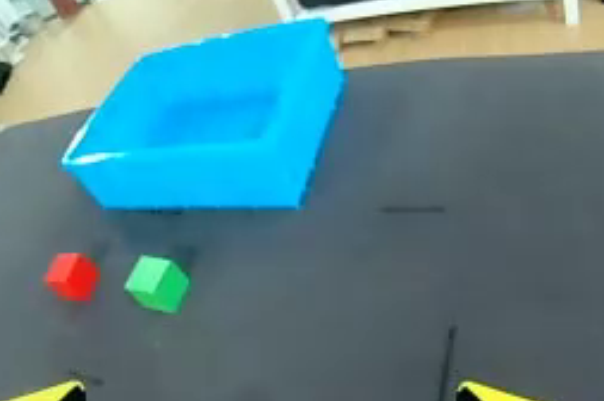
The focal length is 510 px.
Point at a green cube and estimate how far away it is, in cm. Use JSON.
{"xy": [158, 282], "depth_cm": 35.5}
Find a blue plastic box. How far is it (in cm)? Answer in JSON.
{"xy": [216, 120], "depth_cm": 51.4}
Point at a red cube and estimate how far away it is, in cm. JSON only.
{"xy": [72, 270], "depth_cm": 40.4}
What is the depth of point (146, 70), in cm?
52.0
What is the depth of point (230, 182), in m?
0.382
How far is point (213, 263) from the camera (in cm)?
38.9
